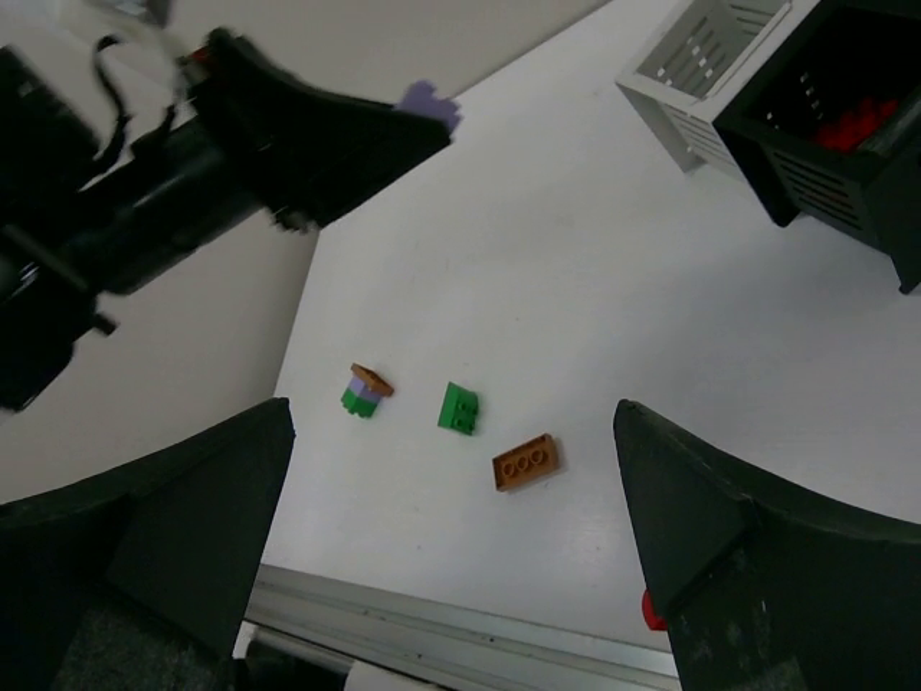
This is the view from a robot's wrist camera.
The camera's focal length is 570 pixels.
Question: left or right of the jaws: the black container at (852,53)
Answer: Should be right.

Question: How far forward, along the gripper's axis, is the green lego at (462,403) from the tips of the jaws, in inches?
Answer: That'd be 9.3 in.

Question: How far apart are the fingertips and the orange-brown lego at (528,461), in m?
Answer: About 0.365 m.

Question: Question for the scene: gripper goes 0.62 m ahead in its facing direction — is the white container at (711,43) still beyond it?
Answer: no

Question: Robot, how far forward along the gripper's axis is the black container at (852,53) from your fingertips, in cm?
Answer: Something like 26.7 cm.

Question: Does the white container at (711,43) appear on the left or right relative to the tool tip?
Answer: Right, I think.

